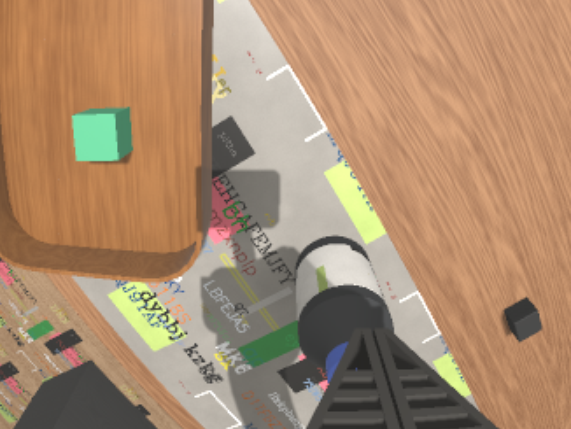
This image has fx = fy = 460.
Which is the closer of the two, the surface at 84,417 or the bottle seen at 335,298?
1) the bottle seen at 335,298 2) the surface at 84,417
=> 1
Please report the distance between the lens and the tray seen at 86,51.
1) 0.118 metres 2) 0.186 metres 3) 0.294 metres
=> 3
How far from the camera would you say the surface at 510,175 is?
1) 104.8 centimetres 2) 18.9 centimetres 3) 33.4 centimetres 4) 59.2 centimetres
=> 3
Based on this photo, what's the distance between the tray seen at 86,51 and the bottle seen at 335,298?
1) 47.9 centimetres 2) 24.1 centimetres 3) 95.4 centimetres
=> 2
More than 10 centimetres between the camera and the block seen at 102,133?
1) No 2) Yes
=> 2
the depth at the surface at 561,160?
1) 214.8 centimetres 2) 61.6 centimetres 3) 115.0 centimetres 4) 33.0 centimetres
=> 4
